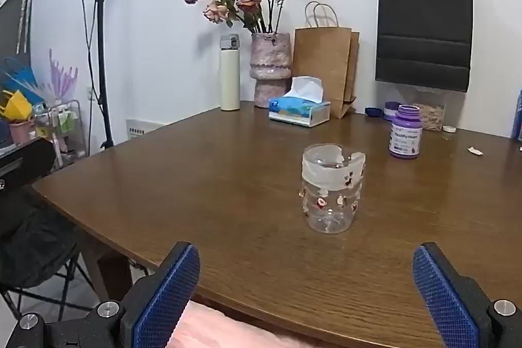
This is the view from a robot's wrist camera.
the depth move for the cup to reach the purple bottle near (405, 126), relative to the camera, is farther
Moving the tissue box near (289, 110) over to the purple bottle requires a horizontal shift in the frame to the right.
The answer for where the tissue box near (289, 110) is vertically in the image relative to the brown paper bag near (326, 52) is down.
